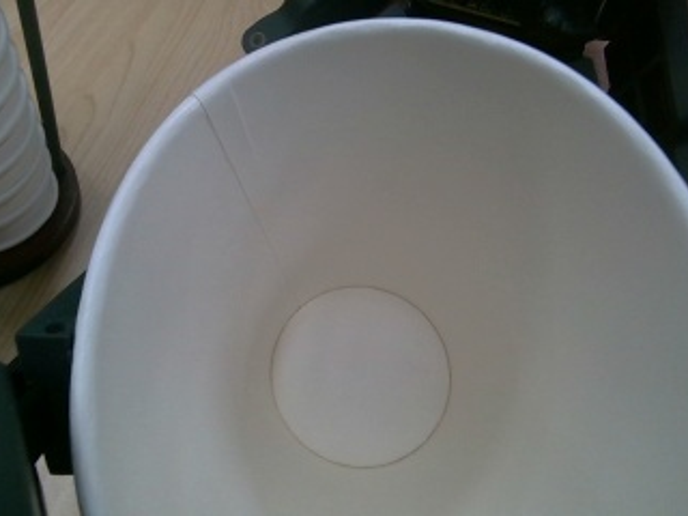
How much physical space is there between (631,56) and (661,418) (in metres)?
0.10

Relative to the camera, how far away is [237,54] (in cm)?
35.0

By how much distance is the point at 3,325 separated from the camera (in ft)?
0.66

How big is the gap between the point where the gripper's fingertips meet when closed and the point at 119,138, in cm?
22.9

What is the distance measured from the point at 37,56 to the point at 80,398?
191mm

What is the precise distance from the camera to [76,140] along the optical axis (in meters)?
0.27

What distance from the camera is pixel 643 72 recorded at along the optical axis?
12.6 cm

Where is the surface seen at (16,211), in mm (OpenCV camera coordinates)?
(-148, -21, 199)

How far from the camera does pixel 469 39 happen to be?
6.7 centimetres

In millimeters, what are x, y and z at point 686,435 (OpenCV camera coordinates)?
(43, 22, 61)

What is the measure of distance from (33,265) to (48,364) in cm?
19.2

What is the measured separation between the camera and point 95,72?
30.1 cm

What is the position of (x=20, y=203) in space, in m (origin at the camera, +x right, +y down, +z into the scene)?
(-0.146, -0.025, 0.199)

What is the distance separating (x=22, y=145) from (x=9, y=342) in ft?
0.29

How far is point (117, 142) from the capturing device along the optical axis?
0.28m

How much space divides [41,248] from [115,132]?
97mm

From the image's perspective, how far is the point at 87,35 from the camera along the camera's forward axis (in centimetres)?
31.8

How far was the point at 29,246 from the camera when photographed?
0.699 ft
